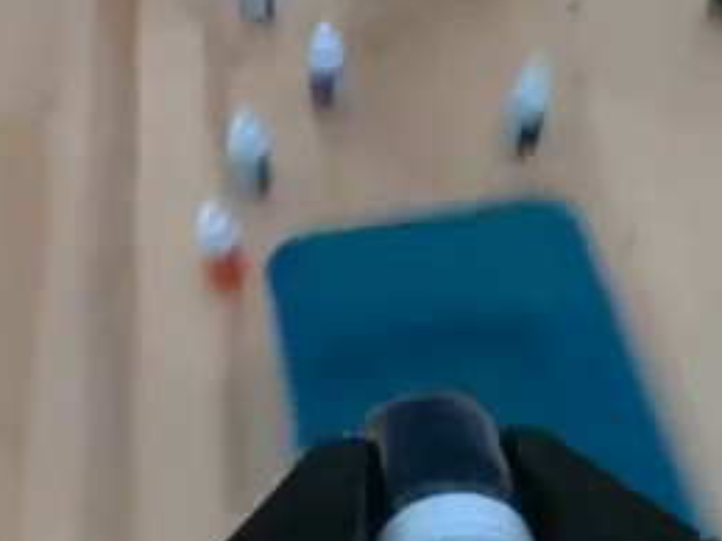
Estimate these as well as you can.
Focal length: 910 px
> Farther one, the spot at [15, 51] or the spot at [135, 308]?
The spot at [15, 51]
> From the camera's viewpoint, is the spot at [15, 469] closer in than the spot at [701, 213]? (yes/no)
Yes
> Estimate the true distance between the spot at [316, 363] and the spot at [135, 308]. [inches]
Approximately 4.7 inches
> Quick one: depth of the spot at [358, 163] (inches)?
Approximately 19.1 inches
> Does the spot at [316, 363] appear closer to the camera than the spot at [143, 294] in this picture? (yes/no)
Yes
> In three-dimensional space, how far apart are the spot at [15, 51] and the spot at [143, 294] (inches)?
Approximately 8.0 inches
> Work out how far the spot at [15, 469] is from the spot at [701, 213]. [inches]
Approximately 13.8 inches
